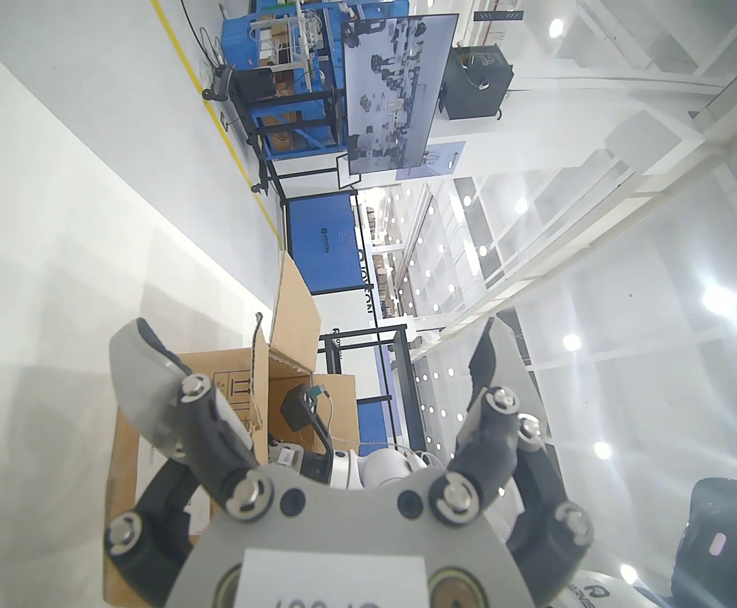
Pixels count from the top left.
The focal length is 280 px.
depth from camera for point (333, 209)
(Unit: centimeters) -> 392.5 cm
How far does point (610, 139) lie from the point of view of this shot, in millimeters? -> 3098 mm
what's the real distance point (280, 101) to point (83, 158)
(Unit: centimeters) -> 263.6 cm
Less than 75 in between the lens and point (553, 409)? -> nope
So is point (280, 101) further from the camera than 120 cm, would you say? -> yep
